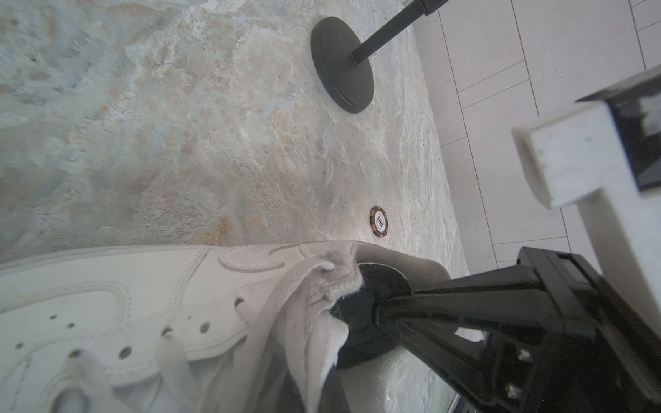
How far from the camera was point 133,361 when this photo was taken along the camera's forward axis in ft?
0.341

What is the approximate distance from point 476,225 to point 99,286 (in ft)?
2.188

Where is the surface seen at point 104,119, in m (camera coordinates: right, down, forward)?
(-0.131, -0.047, 0.141)

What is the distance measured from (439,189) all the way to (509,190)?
16.4cm

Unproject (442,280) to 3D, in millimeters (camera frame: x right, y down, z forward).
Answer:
(68, 43, 163)

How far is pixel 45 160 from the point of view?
0.393 feet

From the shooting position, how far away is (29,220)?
11.2 cm

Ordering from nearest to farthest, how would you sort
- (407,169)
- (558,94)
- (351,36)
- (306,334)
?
(306,334)
(351,36)
(407,169)
(558,94)

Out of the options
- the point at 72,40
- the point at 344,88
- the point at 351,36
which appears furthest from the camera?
the point at 351,36

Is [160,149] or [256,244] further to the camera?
[256,244]

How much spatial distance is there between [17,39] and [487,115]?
26.83 inches

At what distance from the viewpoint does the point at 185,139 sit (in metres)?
0.174

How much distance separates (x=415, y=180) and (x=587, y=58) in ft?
1.165

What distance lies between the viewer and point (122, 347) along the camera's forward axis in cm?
10.7

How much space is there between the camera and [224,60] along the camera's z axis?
21.1 centimetres

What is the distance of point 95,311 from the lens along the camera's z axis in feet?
0.373

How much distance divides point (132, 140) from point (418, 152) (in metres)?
0.443

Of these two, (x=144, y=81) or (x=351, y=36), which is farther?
(x=351, y=36)

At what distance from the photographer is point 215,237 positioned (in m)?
0.177

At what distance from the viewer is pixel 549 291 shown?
0.389ft

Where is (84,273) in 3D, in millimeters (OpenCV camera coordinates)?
(-126, 32, 121)

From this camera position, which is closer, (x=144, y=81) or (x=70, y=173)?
(x=70, y=173)

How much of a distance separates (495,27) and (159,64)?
2.117 feet
